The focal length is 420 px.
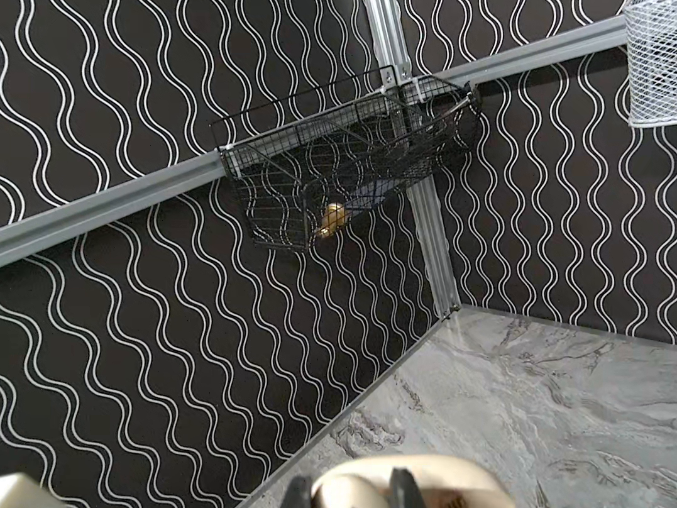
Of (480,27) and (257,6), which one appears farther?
(480,27)

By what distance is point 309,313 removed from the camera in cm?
66.5

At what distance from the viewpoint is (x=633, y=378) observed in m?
0.529

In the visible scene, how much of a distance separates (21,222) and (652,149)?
71.4 cm

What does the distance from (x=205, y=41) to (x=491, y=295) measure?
0.618 metres

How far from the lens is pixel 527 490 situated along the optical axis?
0.442m

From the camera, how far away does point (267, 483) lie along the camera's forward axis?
629mm

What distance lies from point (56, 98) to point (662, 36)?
582 mm

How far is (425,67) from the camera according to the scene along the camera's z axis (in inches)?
27.91

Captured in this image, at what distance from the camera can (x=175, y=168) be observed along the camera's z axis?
1.629 ft

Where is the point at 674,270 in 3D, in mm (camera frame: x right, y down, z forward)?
(452, 21, 553)

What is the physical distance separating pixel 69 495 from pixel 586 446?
0.577m

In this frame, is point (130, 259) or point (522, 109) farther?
point (522, 109)

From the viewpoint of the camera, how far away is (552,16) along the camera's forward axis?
547 mm

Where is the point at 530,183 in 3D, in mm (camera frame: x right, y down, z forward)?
(304, -104, 658)

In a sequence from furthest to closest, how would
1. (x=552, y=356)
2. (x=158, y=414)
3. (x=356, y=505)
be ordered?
(x=552, y=356), (x=158, y=414), (x=356, y=505)

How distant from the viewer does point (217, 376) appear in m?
0.573

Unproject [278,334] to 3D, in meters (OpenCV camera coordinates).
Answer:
(-0.090, 0.113, 0.629)

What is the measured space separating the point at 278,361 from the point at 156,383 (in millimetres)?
174

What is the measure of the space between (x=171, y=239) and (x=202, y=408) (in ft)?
0.702

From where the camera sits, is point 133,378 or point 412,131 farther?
point 412,131

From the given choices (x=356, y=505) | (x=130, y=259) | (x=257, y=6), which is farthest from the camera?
(x=257, y=6)

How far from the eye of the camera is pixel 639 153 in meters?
0.536
